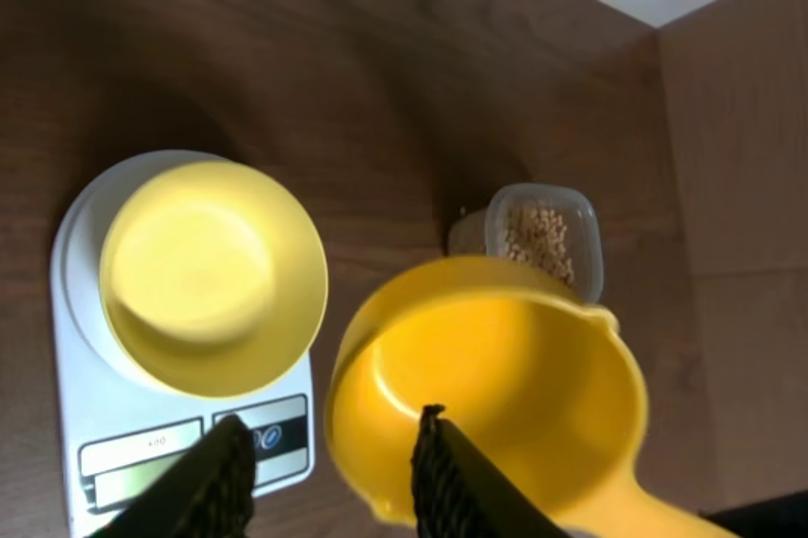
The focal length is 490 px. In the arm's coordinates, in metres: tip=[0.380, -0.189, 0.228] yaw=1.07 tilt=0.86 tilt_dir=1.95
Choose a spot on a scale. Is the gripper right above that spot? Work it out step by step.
Scale: pixel (132, 423)
Going straight down, the gripper lands at: (107, 386)
Error right in the image ≈ 0.015 m
Error up in the image ≈ -0.021 m
Image right, in the arm's axes = (cos(yaw), sin(yaw)) = (cos(1.07), sin(1.07)) = (0.480, 0.877)
Image up, in the arm's axes = (-sin(yaw), cos(yaw)) = (-0.877, 0.480)
Move = error right · image right + error up · image up = 0.015 · (0.480, 0.877) + (-0.021) · (-0.877, 0.480) = (0.026, 0.003) m
New position = tip + move = (0.380, -0.189) + (0.026, 0.003) = (0.406, -0.186) m
Distance to move = √(0.026² + 0.003²) = 0.026 m
Lined up (within 0.02 m)? 0.026 ≥ 0.02, so no
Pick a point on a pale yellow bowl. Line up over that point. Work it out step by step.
Pale yellow bowl: pixel (212, 257)
Going straight down, the gripper lands at: (107, 386)
Error right in the image ≈ 0.047 m
Error up in the image ≈ 0.072 m
Image right, in the arm's axes = (cos(yaw), sin(yaw)) = (cos(1.07), sin(1.07)) = (0.480, 0.877)
Image up, in the arm's axes = (-sin(yaw), cos(yaw)) = (-0.877, 0.480)
Move = error right · image right + error up · image up = 0.047 · (0.480, 0.877) + 0.072 · (-0.877, 0.480) = (-0.041, 0.076) m
New position = tip + move = (0.380, -0.189) + (-0.041, 0.076) = (0.339, -0.113) m
Distance to move = √((-0.041)² + 0.076²) = 0.086 m
Lined up already (within 0.02 m)? 0.086 ≥ 0.02, so no
